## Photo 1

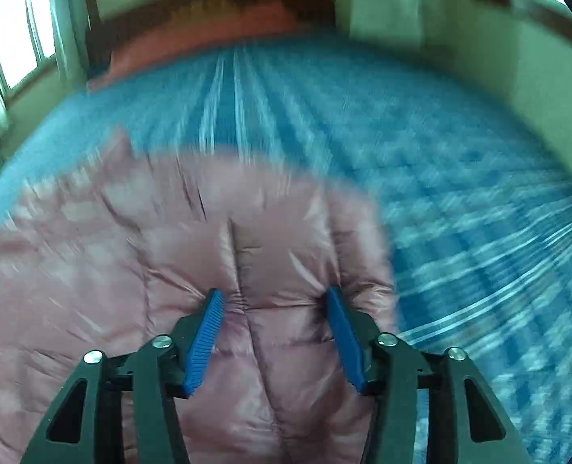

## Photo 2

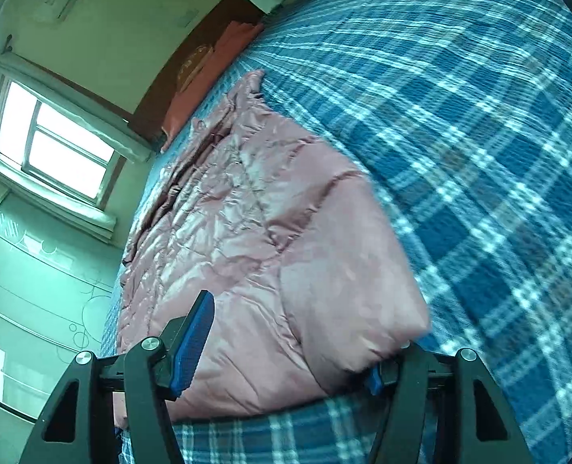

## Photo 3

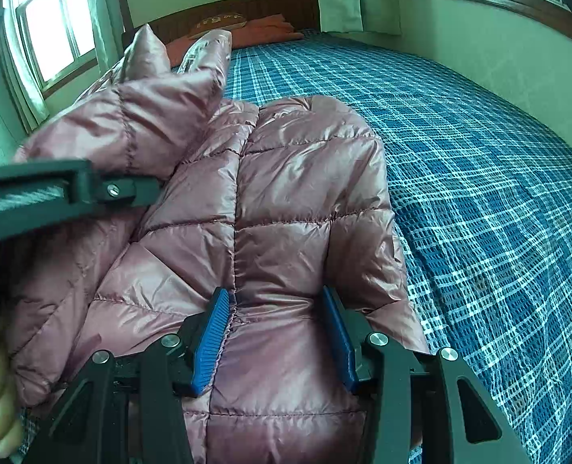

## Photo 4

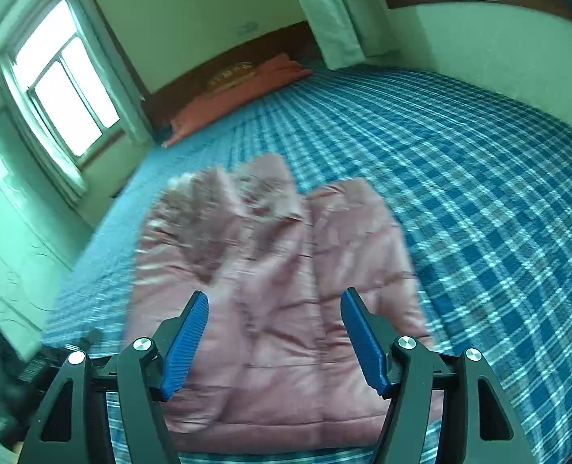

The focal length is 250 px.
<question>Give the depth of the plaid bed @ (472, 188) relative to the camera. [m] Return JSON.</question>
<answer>{"value_m": 0.287}</answer>
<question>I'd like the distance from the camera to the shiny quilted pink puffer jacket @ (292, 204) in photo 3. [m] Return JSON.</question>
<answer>{"value_m": 0.126}</answer>
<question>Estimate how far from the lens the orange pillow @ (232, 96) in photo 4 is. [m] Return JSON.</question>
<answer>{"value_m": 1.329}</answer>
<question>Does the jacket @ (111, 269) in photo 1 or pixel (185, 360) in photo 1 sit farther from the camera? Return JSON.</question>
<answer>{"value": "jacket @ (111, 269) in photo 1"}</answer>
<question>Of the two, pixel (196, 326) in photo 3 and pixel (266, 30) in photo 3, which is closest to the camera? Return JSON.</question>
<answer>{"value": "pixel (196, 326) in photo 3"}</answer>
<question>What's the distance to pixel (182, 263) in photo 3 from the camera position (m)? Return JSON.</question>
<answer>{"value_m": 0.119}</answer>
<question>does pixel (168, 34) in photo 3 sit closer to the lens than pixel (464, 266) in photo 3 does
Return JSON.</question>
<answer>{"value": false}</answer>
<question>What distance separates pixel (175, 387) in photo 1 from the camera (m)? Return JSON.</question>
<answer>{"value_m": 0.057}</answer>
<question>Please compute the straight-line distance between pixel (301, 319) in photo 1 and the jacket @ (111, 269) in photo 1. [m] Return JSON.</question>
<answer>{"value_m": 0.114}</answer>
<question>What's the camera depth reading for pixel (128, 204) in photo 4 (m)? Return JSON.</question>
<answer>{"value_m": 0.896}</answer>
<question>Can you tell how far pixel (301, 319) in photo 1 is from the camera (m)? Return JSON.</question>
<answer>{"value_m": 0.108}</answer>
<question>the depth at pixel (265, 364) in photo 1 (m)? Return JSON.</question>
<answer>{"value_m": 0.096}</answer>
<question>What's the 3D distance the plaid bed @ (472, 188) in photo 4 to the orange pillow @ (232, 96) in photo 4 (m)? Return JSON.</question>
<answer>{"value_m": 1.428}</answer>
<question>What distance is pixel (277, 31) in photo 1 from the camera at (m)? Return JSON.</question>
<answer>{"value_m": 0.812}</answer>
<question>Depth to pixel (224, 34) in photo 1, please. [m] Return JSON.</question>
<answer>{"value_m": 0.779}</answer>
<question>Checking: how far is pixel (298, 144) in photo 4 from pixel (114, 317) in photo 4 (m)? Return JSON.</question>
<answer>{"value_m": 0.593}</answer>
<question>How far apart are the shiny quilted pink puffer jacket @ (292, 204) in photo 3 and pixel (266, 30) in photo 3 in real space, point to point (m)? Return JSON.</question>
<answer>{"value_m": 1.516}</answer>
